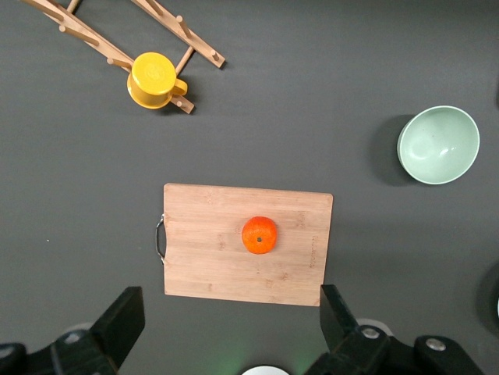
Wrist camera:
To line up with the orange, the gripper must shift right.
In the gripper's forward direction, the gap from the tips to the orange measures 371 mm.
